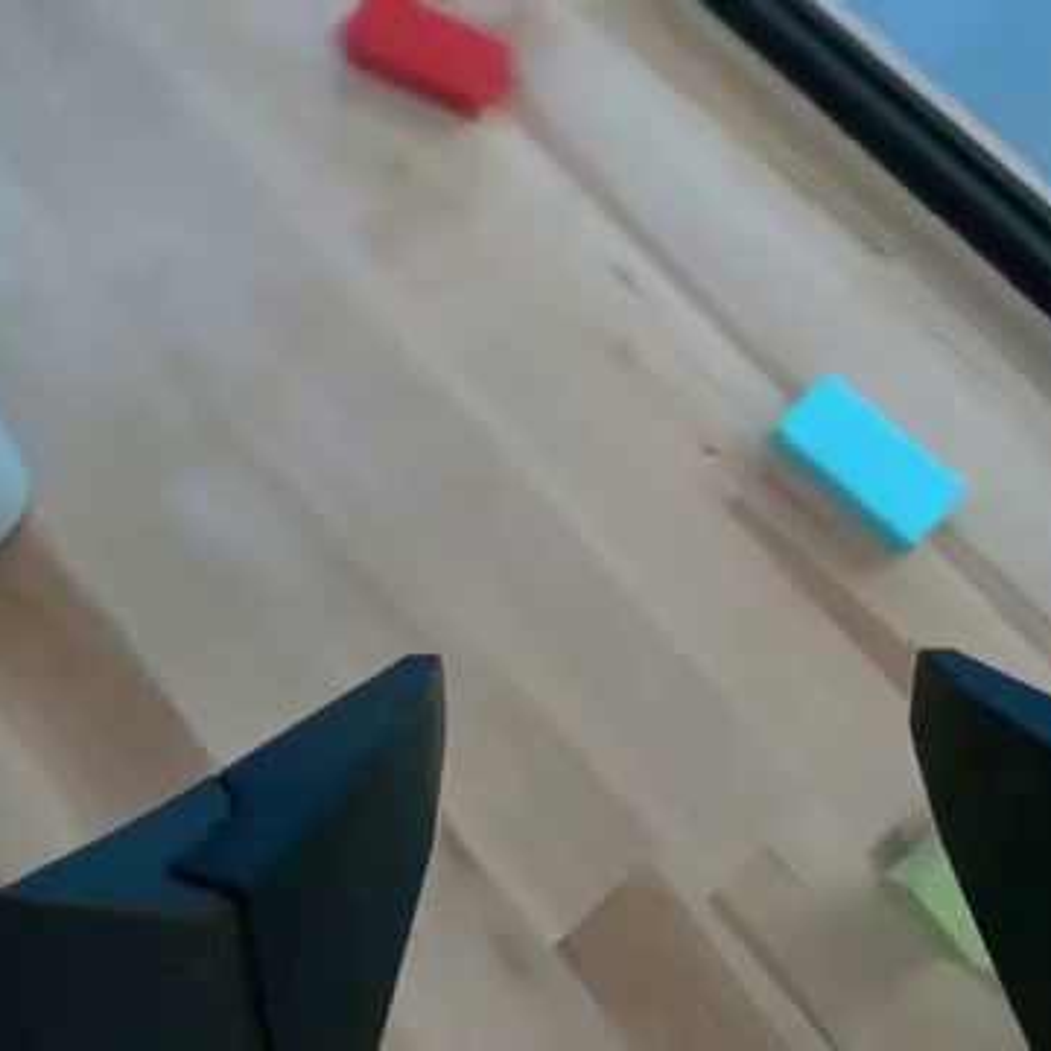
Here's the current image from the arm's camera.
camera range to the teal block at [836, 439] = 32cm
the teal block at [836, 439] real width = 3cm
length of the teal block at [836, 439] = 6cm
